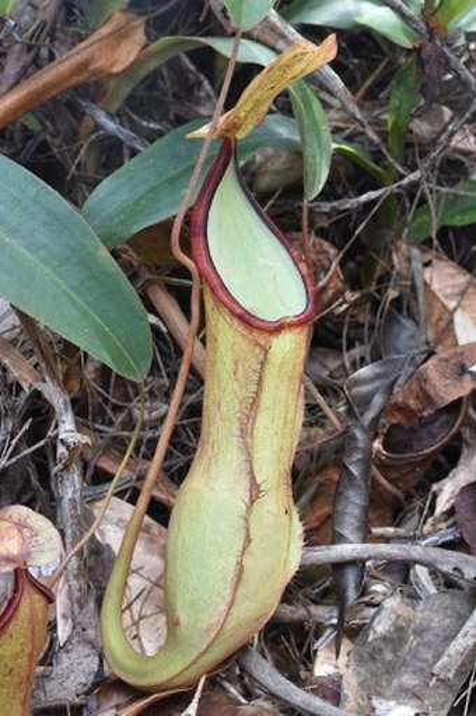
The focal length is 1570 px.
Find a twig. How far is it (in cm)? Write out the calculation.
Pixel: (65, 465)
Endpoints: (25, 314), (79, 614)
Apparent size = √((79 − 25)² + (614 − 314)²) = 305 px
Actual size ≈ 8.8 cm
Distance = focal length × actual size ÷ apparent size = 1570 × 8.8 ÷ 305 = 45.3 cm
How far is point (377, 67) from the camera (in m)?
0.59
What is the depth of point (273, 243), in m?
0.44
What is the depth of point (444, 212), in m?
0.56
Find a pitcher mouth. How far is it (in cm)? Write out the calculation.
Pixel: (248, 252)
Endpoints: (207, 175), (286, 325)
Apparent size = √((286 − 207)² + (325 − 175)²) = 170 px
Actual size ≈ 4.6 cm
Distance = focal length × actual size ÷ apparent size = 1570 × 4.6 ÷ 170 = 42.5 cm
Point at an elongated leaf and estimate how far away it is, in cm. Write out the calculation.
Pixel: (164, 180)
Endpoints: (86, 219), (287, 118)
Apparent size = √((287 − 86)² + (219 − 118)²) = 225 px
Actual size ≈ 7.0 cm
Distance = focal length × actual size ÷ apparent size = 1570 × 7.0 ÷ 225 = 48.8 cm
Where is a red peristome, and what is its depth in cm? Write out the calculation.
Pixel: (207, 259)
Endpoints: (205, 180), (282, 327)
Apparent size = √((282 − 205)² + (327 − 180)²) = 166 px
Actual size ≈ 4.5 cm
Distance = focal length × actual size ÷ apparent size = 1570 × 4.5 ÷ 166 = 42.6 cm
